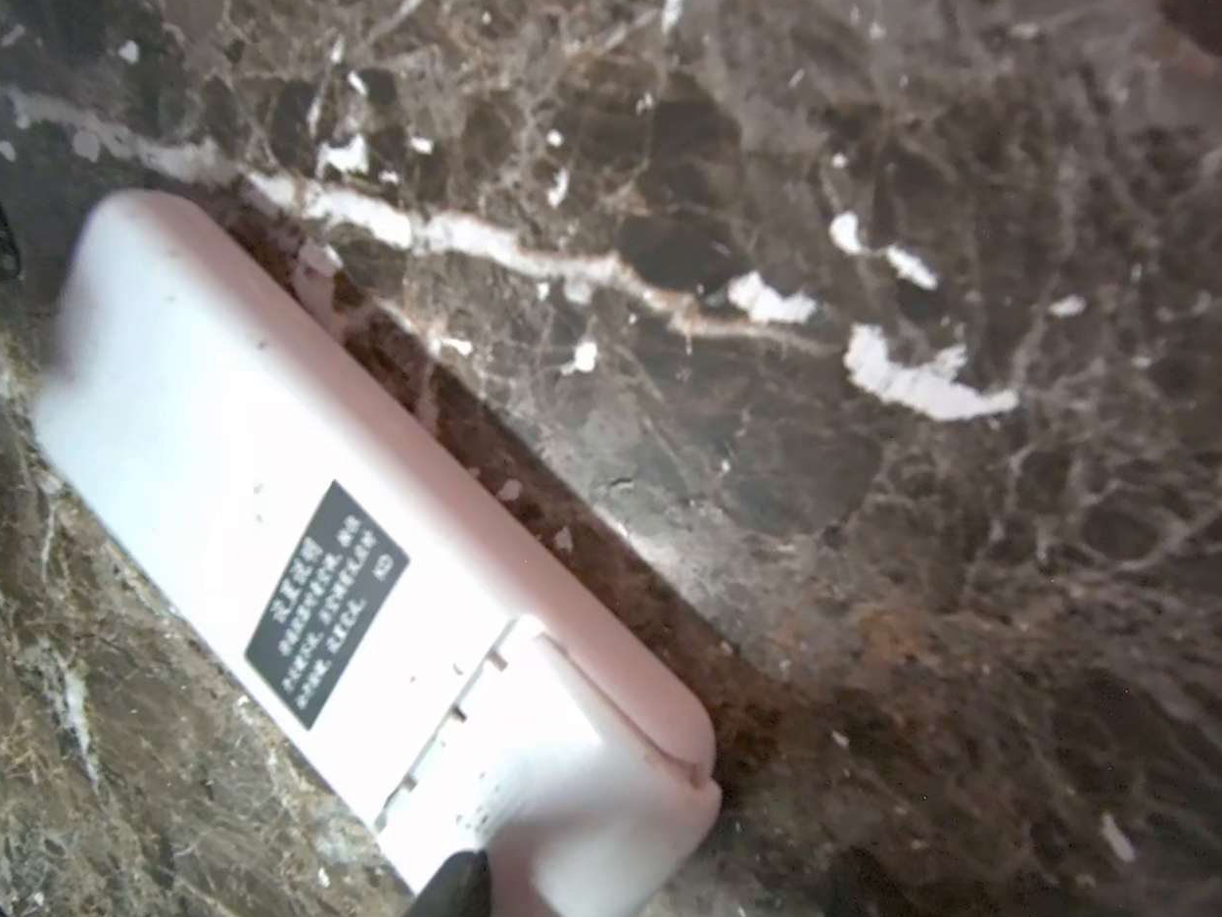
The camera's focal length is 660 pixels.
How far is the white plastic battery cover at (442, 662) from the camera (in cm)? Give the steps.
Actual size: about 13.4 cm
Endpoints: (82, 233), (644, 902)
Apparent size = sqrt((644 - 82)^2 + (902 - 233)^2) = 874 px
Depth = focal length * actual size / apparent size = 660 * 13.4 / 874 = 10.1 cm
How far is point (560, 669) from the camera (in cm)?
9.0
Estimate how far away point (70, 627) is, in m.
0.16
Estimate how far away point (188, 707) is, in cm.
14.7
